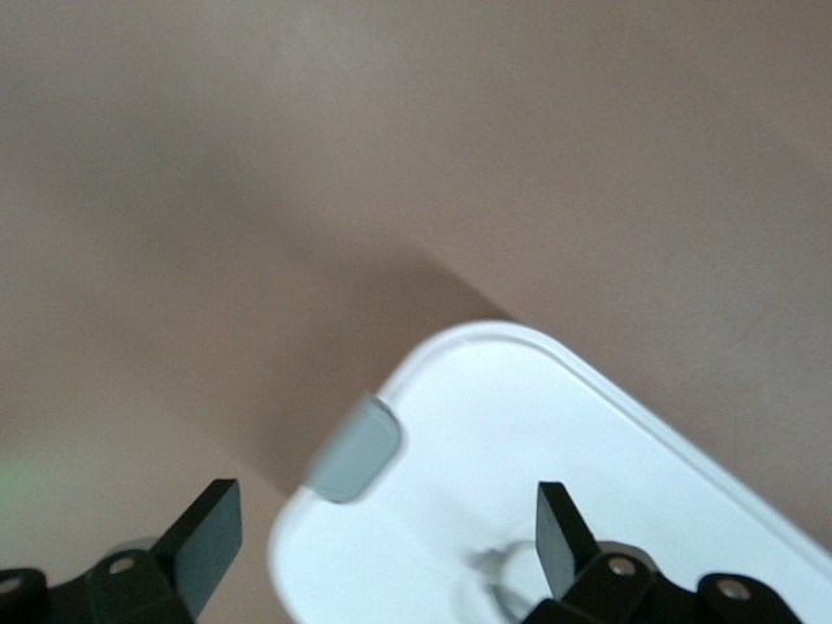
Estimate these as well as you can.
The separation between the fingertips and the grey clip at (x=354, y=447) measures 4 inches.
